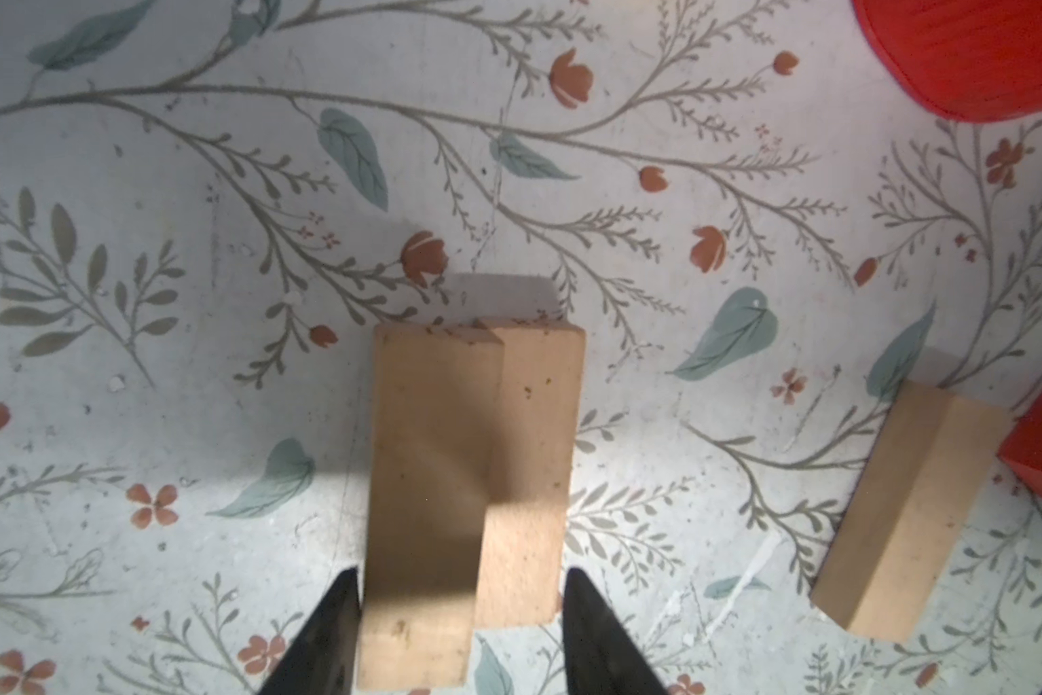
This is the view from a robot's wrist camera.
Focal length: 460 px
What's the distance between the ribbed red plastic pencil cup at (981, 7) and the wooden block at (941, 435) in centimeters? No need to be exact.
10

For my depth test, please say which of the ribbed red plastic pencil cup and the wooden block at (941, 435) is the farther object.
wooden block

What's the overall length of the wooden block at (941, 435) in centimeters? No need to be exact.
7

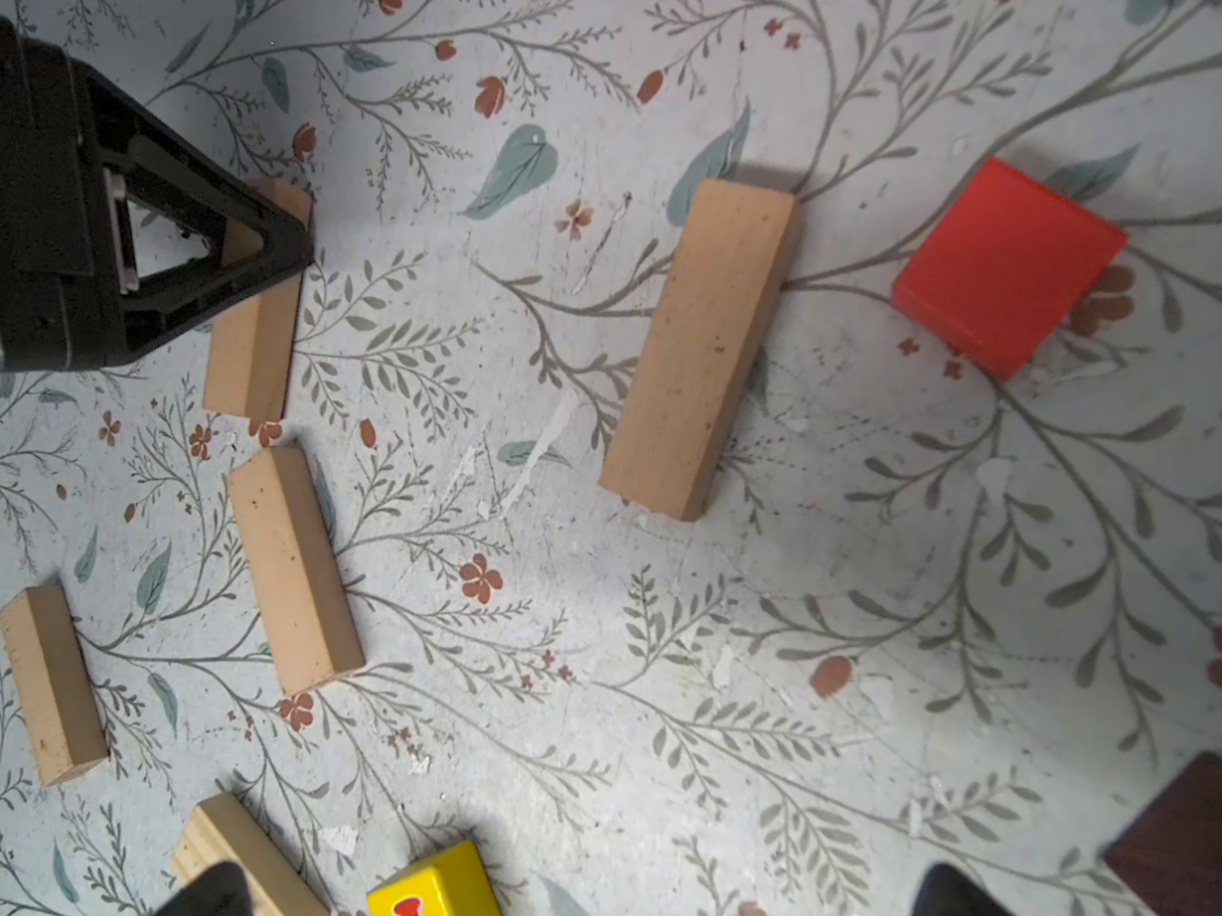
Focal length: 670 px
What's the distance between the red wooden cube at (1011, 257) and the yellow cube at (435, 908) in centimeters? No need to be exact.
20

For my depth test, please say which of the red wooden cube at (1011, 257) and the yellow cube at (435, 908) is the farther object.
yellow cube

